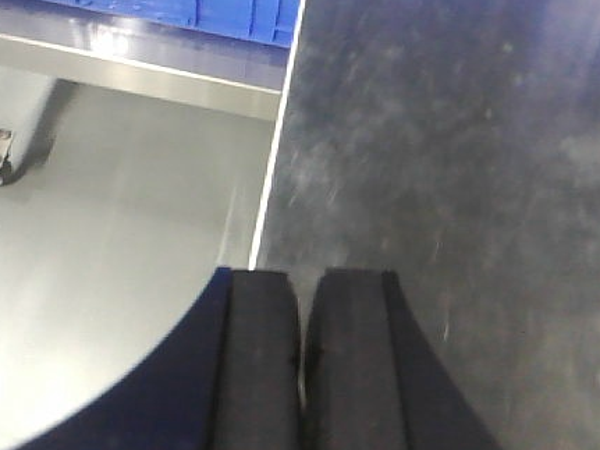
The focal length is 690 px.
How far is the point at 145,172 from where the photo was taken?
1207 millimetres

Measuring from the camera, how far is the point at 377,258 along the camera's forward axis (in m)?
0.244

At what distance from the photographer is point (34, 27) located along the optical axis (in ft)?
2.540

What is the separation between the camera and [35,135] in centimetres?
120.7

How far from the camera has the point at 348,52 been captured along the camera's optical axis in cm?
29.4

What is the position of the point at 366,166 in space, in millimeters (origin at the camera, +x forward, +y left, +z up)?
(265, -26, 23)

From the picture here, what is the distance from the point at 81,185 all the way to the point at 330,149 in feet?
3.242

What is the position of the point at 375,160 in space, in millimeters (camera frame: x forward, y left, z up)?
(267, -29, 25)

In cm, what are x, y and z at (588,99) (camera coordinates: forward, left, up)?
(29.4, -12.1, 5.3)

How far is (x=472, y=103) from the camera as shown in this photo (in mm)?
286

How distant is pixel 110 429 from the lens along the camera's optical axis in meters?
0.078

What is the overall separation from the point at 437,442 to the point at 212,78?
72.9 centimetres

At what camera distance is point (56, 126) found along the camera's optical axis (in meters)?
1.222

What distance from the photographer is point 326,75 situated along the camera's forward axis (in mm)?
287

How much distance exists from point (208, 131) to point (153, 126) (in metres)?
0.099

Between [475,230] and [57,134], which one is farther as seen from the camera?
[57,134]

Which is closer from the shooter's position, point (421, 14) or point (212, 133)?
point (421, 14)

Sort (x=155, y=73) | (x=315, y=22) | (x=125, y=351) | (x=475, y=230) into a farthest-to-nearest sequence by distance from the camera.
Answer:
1. (x=125, y=351)
2. (x=155, y=73)
3. (x=315, y=22)
4. (x=475, y=230)

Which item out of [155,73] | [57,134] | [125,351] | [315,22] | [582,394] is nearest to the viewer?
[582,394]

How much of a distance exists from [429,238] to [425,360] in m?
0.157

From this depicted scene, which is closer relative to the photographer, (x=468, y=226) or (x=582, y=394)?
(x=582, y=394)

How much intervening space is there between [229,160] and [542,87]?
975 mm
